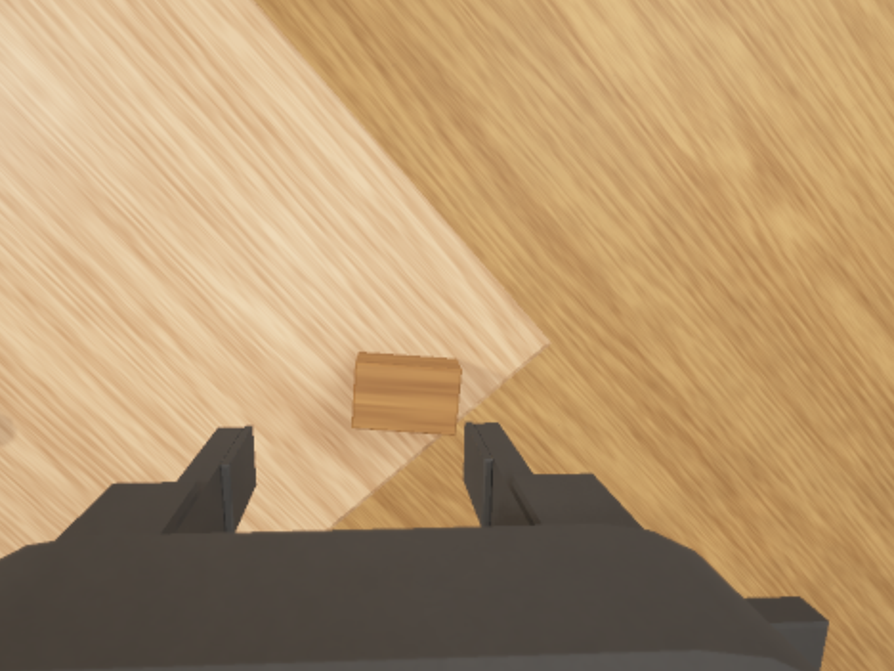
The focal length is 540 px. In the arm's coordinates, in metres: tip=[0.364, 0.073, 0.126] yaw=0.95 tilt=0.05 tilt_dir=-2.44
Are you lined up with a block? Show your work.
Block: pixel (405, 392)
Spot straight below the gripper: (367, 407)
Gap right in the image ≈ 0.015 m
Gap up in the image ≈ 0.005 m
Image right, in the arm's axes = (cos(yaw), sin(yaw)) = (cos(0.95), sin(0.95)) = (0.582, 0.813)
Image up, in the arm's axes = (-sin(yaw), cos(yaw)) = (-0.813, 0.582)
Move = gap right × image right + gap up × image up = 0.015 × (0.582, 0.813) + 0.005 × (-0.813, 0.582) = (0.005, 0.015) m
Goal = tip + move = (0.364, 0.073) + (0.005, 0.015) = (0.369, 0.088) m
Length of the move = √(0.005² + 0.015²) = 0.016 m
Lined up (within 0.02 m)? 0.016 < 0.02, so yes
